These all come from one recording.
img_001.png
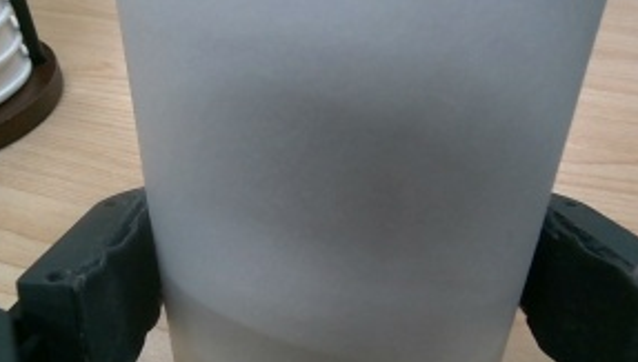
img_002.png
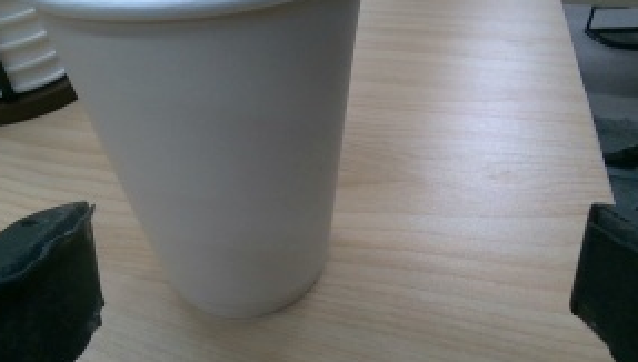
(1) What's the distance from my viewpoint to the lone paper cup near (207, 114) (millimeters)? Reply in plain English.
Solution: Looks like 111 mm.
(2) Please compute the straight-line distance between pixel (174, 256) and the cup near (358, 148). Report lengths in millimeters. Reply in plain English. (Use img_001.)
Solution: 36 mm
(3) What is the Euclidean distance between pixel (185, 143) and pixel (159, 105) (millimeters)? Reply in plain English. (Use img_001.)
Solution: approx 6 mm
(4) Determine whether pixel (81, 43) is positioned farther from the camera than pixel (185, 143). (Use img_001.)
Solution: Yes
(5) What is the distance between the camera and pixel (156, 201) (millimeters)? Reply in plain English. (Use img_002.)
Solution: Roughly 133 mm from the viewpoint.
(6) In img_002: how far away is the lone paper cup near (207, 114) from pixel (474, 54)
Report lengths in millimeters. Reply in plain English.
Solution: They're about 271 mm apart.
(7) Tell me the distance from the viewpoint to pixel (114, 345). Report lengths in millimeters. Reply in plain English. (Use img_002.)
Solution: 155 mm.
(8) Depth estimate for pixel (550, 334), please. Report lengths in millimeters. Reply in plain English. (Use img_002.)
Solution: It's about 158 mm away.
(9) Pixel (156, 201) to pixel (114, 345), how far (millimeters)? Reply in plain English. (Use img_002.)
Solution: Approximately 58 mm.
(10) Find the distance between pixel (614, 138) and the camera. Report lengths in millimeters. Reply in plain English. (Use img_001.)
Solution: Around 219 mm.
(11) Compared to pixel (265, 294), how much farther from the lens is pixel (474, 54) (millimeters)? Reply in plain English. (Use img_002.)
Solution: It's 179 mm deeper.
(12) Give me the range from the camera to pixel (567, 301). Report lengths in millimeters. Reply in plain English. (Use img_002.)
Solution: Roughly 169 mm from the viewpoint.
